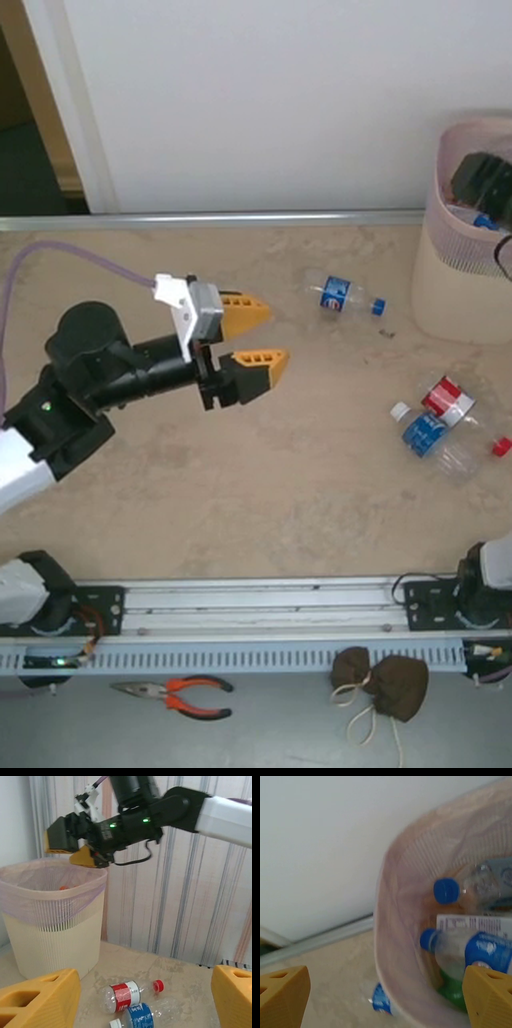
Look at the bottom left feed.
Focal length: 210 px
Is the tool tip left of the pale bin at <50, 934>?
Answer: No.
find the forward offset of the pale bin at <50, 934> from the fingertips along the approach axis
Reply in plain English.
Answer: The approach-axis offset between the TCP and the pale bin at <50, 934> is 0.312 meters.
